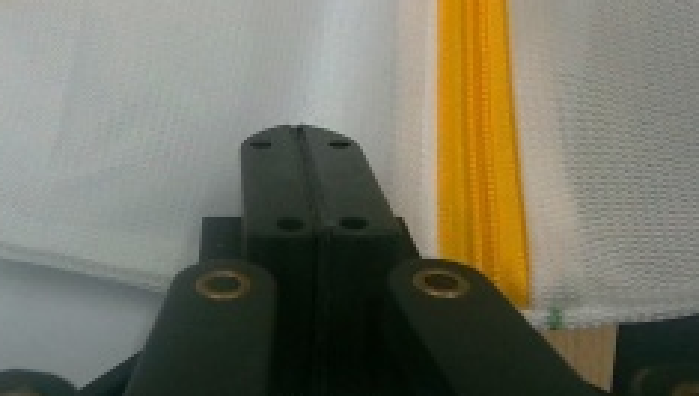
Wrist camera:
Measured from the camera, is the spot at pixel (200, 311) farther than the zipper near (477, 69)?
No
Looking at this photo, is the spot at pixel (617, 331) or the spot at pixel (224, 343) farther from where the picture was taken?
The spot at pixel (617, 331)
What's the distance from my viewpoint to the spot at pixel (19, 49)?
99 mm
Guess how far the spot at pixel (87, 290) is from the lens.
93 mm
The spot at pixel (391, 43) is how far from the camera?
111 mm
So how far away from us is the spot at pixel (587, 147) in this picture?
107 mm
